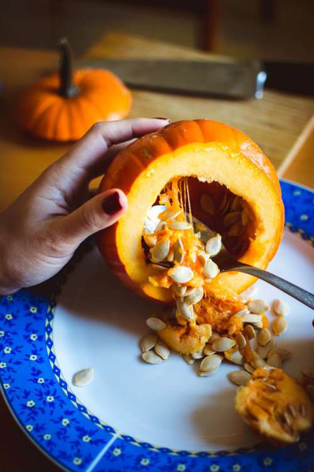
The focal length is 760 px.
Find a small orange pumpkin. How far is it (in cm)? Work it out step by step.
Pixel: (72, 101)
Opposite edges: (17, 115), (126, 87)
Size in the image = sqrt((126 - 17)**2 + (115 - 87)**2) = 113 px
Real size ~ 9.4 cm
Depth = focal length * real size / size in the image = 760 * 9.4 / 113 = 63.2 cm
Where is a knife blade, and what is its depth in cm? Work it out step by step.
Pixel: (188, 76)
Opposite edges: (75, 65), (263, 82)
Size in the image = sqrt((263 - 75)**2 + (82 - 65)**2) = 189 px
Real size ~ 17.6 cm
Depth = focal length * real size / size in the image = 760 * 17.6 / 189 = 70.8 cm
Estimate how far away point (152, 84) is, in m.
0.711
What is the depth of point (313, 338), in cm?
46.0
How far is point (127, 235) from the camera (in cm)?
43.9
